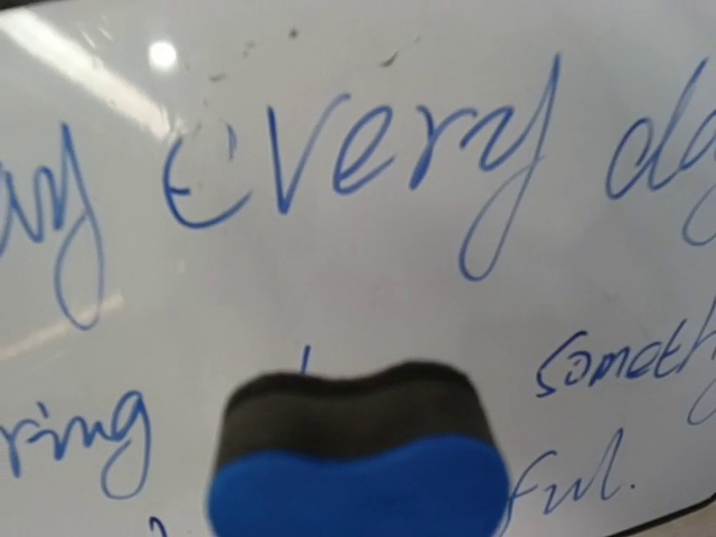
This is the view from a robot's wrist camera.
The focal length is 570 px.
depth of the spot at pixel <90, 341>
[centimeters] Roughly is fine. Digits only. 18
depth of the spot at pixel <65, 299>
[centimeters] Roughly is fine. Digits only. 17
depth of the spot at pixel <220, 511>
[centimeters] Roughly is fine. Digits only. 6
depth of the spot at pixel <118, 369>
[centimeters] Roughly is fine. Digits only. 19
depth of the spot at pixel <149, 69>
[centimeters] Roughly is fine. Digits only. 15
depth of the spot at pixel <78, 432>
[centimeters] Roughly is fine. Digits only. 19
